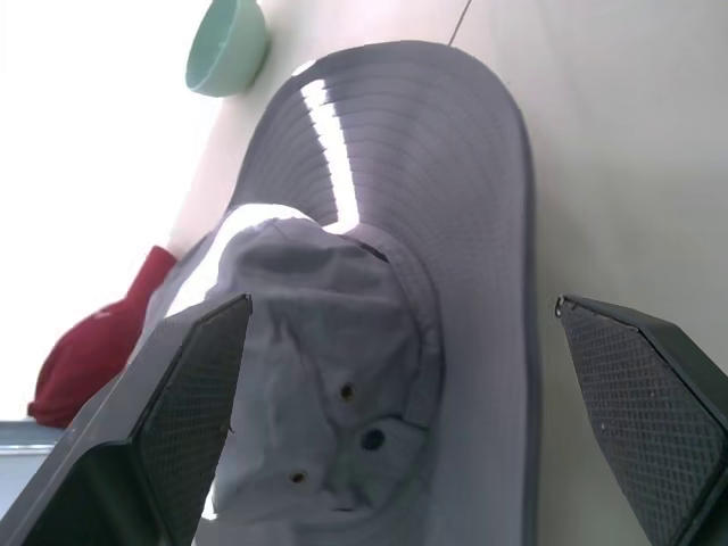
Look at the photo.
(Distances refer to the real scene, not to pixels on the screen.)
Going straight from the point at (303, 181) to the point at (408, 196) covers 0.091m.
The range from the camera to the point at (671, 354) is 0.068m.
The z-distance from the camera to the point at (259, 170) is 0.323m.
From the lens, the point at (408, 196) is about 0.217m away.
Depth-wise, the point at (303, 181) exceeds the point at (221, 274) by 0.113m.
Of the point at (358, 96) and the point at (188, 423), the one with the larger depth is the point at (358, 96).
